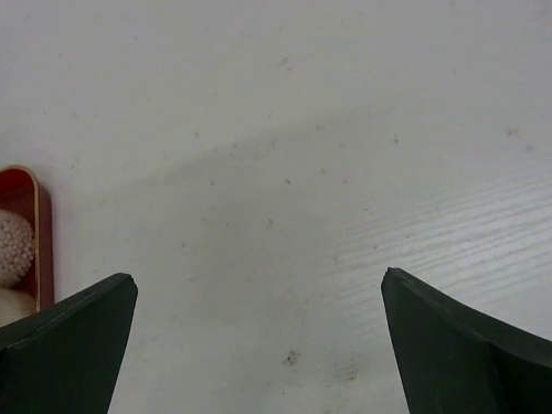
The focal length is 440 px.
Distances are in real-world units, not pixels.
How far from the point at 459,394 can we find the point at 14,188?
13.41 inches

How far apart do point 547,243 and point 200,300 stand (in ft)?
0.621

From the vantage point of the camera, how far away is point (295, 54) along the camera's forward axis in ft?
0.973

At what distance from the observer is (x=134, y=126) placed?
0.319 m

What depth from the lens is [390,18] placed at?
0.932ft

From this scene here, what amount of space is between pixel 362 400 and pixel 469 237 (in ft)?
0.328

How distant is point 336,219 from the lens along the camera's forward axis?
251 mm

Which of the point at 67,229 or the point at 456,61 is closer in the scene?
the point at 456,61

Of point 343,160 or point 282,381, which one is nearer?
point 282,381

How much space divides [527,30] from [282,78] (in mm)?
148

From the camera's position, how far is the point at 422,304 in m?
0.109

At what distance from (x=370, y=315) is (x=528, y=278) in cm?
7.9

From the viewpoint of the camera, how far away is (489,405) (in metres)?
0.075

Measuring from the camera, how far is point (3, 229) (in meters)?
0.281

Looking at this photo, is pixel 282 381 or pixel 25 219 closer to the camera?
pixel 282 381

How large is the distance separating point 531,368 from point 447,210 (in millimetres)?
179

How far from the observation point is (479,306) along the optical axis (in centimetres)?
21.4

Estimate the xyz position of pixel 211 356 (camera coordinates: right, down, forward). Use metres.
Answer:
(-0.037, 0.086, 0.245)

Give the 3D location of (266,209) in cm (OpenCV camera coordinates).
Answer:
(-0.6, 0.1, 26.6)

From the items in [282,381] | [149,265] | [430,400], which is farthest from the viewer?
[149,265]

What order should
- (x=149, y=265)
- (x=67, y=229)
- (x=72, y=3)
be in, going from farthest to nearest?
(x=72, y=3)
(x=67, y=229)
(x=149, y=265)

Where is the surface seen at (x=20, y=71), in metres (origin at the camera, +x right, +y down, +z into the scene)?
(-0.223, -0.119, 0.379)

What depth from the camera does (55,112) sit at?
0.349 metres
